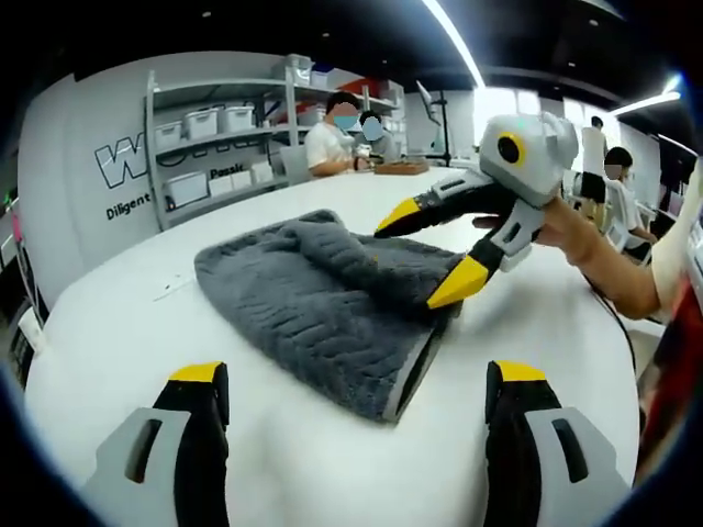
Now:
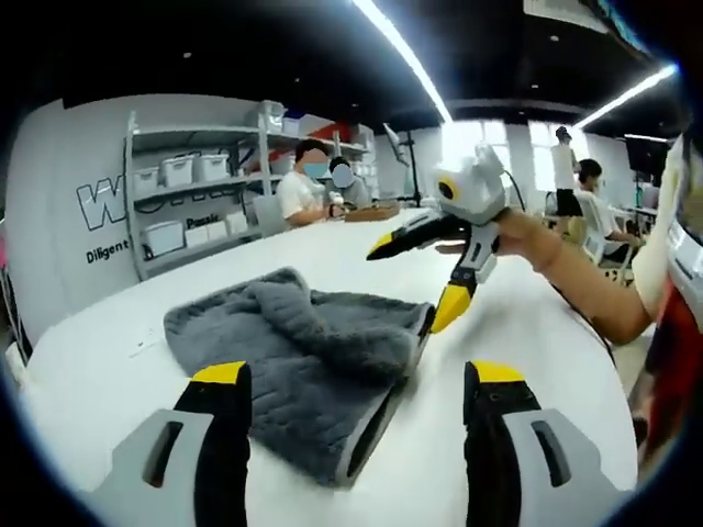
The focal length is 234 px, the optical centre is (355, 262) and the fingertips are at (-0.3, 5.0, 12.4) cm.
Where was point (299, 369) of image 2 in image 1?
[346, 302]
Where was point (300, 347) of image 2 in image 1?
[344, 282]
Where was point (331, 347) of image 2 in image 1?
[384, 280]
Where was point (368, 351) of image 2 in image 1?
[418, 289]
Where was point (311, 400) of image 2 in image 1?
[359, 332]
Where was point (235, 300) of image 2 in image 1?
[271, 239]
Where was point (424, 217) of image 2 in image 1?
[459, 182]
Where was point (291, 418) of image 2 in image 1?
[339, 351]
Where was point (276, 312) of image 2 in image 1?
[321, 248]
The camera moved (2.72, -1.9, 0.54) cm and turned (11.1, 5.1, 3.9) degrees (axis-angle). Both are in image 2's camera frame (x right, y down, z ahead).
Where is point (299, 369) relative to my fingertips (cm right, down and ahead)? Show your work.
In image 1: (346, 302)
Lens distortion: too large to triangulate
Estimated depth ≈ 18.0 cm
Right of the camera ≈ -4.8 cm
Down from the camera ≈ 9.1 cm
From the fingertips = (right, down, depth) − fingertips = (-4.8, 9.1, 18.0) − (-0.3, 5.0, 12.4) = (-4.5, 4.1, 5.6) cm
Would the fingertips close on that exact spot? no
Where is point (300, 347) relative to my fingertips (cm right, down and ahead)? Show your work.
In image 1: (344, 282)
Lens distortion: too large to triangulate
Estimated depth ≈ 21.4 cm
Right of the camera ≈ -5.4 cm
Down from the camera ≈ 8.3 cm
From the fingertips = (right, down, depth) − fingertips = (-5.4, 8.3, 21.4) − (-0.3, 5.0, 12.4) = (-5.1, 3.3, 9.0) cm
Would the fingertips close on that exact spot? no
